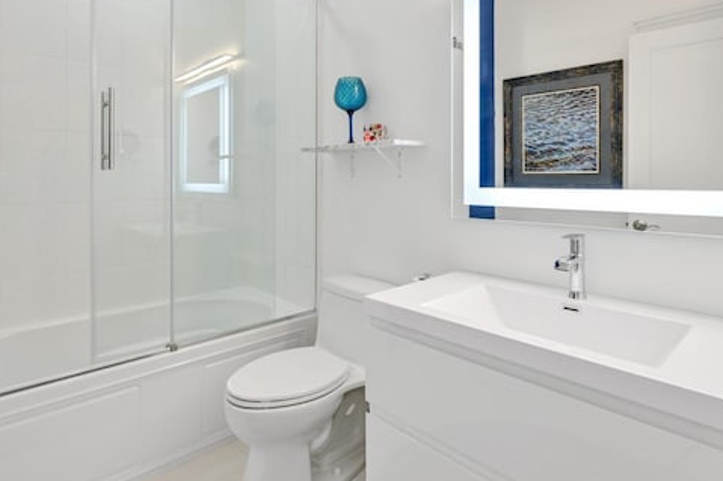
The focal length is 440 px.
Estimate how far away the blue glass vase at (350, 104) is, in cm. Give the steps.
Edges: (350, 75), (350, 143)
Physical span ≈ 30.3 cm
Span in the image = 143 - 75 = 68 px
Depth = focal length × physical span / span in the image = 440 × 30.3 / 68 = 196.1 cm
